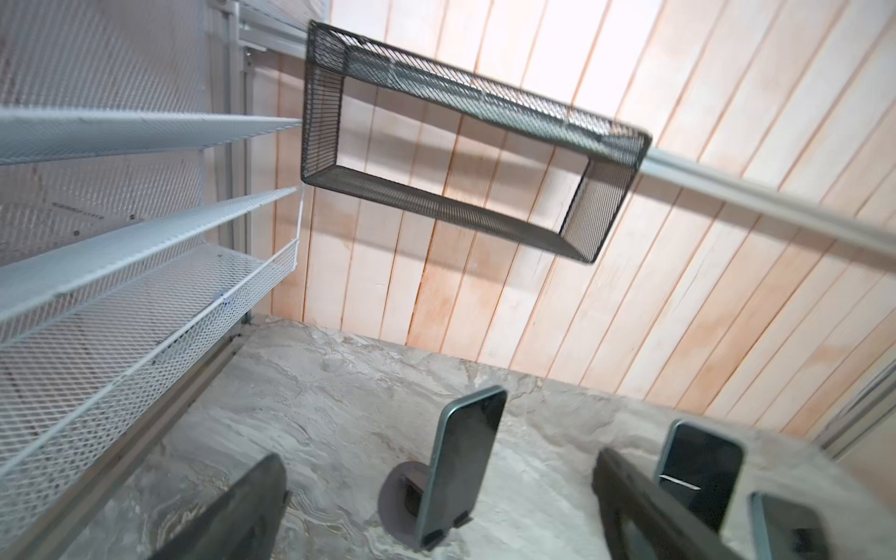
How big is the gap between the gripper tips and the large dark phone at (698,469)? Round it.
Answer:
0.37 m
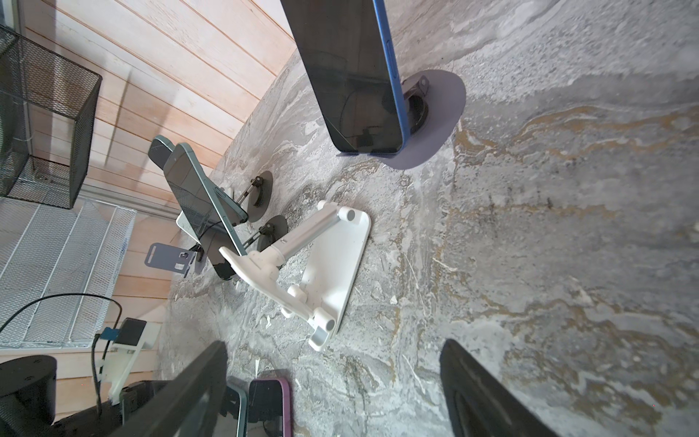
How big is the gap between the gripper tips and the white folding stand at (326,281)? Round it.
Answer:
0.14 m
